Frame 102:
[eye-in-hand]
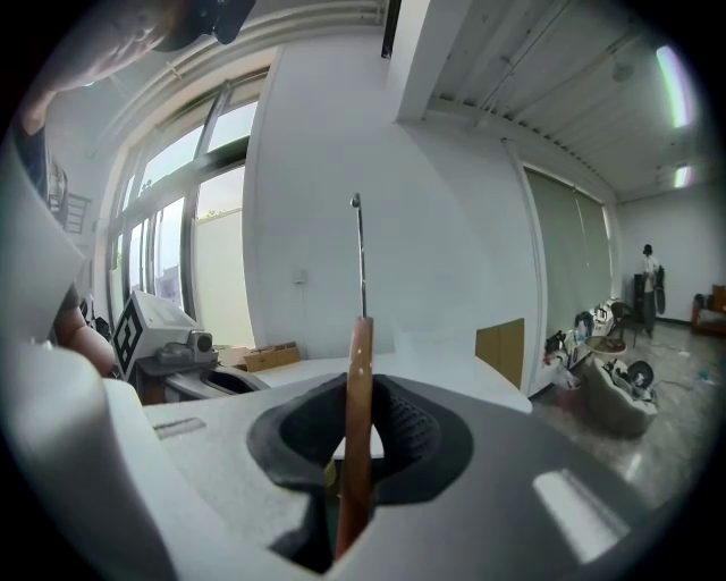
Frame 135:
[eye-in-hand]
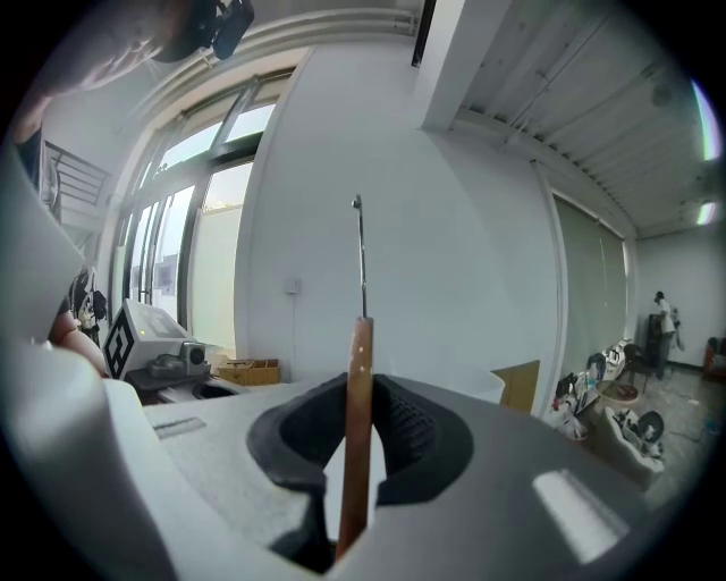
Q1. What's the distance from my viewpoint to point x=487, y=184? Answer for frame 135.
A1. 943 millimeters

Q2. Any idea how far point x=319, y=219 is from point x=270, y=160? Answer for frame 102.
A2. 652 millimeters

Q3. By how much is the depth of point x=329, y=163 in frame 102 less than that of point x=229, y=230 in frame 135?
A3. 217 millimeters

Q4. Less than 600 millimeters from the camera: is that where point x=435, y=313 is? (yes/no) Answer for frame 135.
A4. no

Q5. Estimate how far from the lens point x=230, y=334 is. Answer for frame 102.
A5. 1321 millimeters

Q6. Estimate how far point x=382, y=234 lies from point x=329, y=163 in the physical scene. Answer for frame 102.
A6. 635 millimeters

